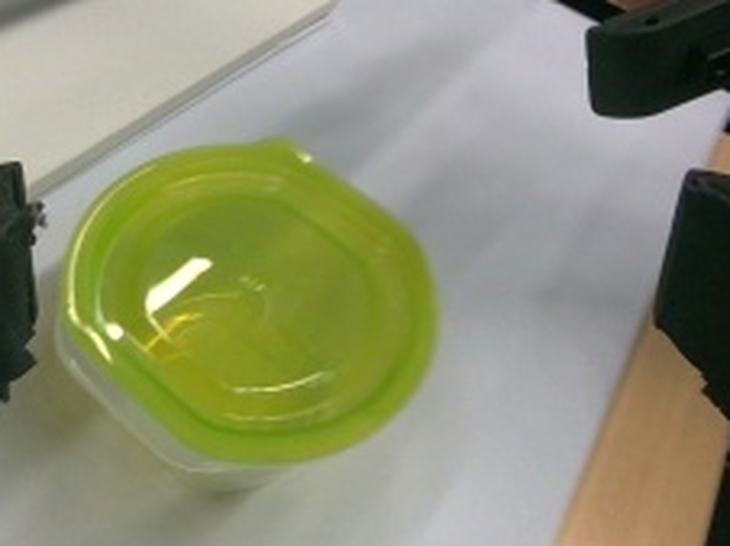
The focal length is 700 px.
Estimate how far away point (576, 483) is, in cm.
24.2
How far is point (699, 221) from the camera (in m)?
0.083
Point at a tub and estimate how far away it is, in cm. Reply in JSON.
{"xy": [253, 308], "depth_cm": 19.9}
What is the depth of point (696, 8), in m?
0.143
